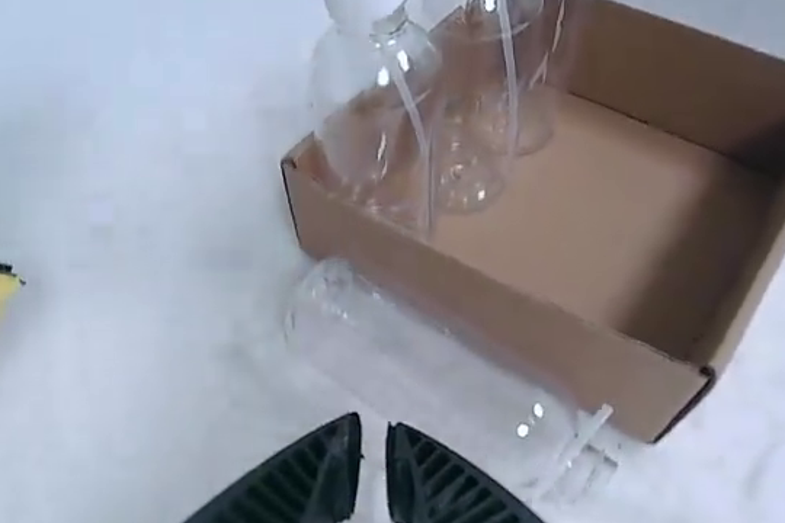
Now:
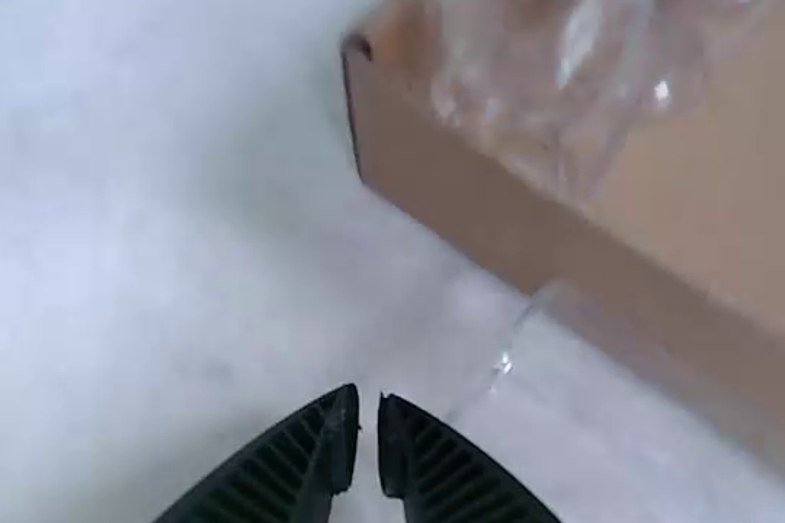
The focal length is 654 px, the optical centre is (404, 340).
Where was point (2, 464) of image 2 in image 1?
[86, 424]
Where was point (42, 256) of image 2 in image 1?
[108, 302]
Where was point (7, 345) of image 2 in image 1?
[87, 355]
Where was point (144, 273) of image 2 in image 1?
[175, 308]
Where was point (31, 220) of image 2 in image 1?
[99, 282]
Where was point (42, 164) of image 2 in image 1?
[105, 250]
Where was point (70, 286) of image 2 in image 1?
[127, 319]
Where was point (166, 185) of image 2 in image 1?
[187, 257]
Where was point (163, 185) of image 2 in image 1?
[185, 257]
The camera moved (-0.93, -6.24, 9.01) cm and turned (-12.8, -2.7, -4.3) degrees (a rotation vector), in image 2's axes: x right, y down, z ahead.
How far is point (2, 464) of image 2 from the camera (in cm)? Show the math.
Same point in image 1: (86, 424)
Lens distortion: small
Without the rotation = (86, 424) rotated by (12.8, 2.7, 4.3) degrees = (123, 255)
Parallax in y = 255 - 464 = -209 px
Pixels from centre = 255 - 340 = -85 px
Depth = (focal length * move down - pixels from centre * move ahead) / parallax = (654 * (-6.24) - (-85) * 9.01) / (-209) = (-4080.96 - (-765.85)) / (-209) = -3315.11 / (-209) = 15.9 cm
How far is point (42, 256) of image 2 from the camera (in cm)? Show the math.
Same point in image 1: (108, 302)
Lens distortion: small
Without the rotation = (108, 302) rotated by (12.8, 2.7, 4.3) degrees = (142, 131)
Parallax in y = 131 - 256 = -125 px
Pixels from centre = 131 - 340 = -209 px
Depth = (focal length * move down - pixels from centre * move ahead) / parallax = (654 * (-6.24) - (-209) * 9.01) / (-125) = (-4080.96 - (-1883.09)) / (-125) = -2197.87 / (-125) = 17.6 cm
